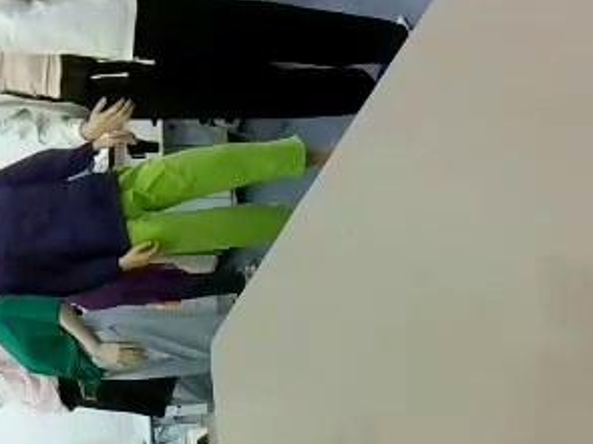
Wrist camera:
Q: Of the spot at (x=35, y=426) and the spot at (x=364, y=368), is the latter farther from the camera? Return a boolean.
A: false
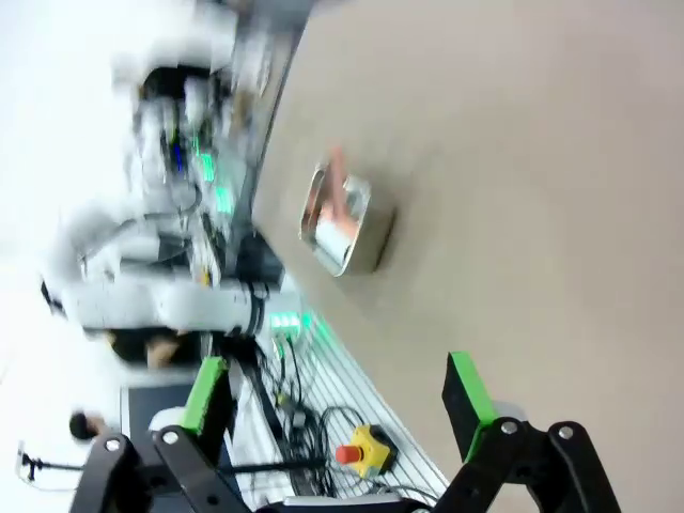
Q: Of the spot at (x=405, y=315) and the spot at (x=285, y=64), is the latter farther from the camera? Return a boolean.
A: true
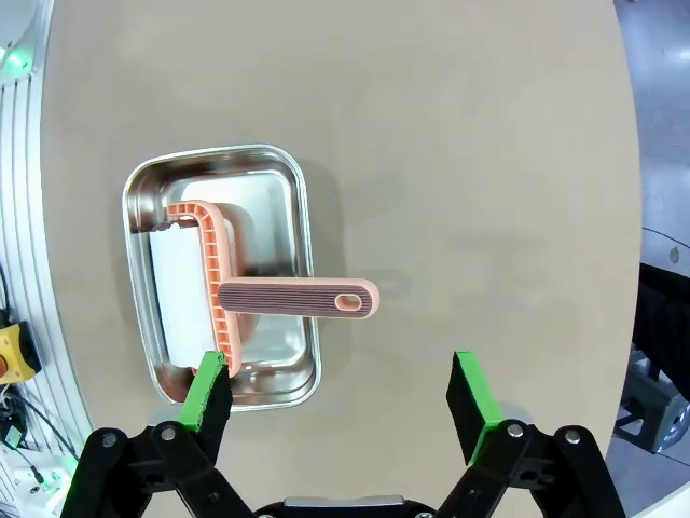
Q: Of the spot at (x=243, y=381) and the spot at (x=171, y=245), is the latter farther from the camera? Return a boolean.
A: false
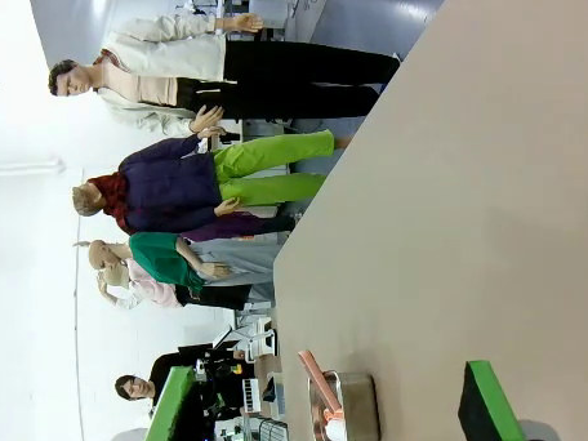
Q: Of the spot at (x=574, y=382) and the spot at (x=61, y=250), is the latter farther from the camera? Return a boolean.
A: true
